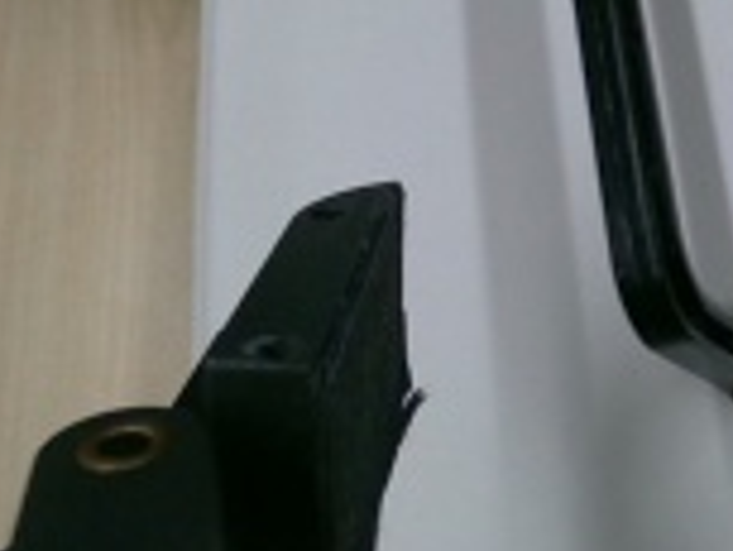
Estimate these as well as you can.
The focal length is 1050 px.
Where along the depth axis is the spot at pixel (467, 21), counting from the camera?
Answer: Approx. 18.8 cm
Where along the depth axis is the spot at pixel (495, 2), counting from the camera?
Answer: Approx. 18.8 cm
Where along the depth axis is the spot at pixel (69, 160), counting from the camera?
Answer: Approx. 35.9 cm
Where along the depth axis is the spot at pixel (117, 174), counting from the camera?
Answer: Approx. 35.4 cm
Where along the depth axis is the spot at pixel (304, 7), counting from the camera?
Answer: Approx. 19.6 cm
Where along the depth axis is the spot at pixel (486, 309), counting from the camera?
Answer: Approx. 16.7 cm
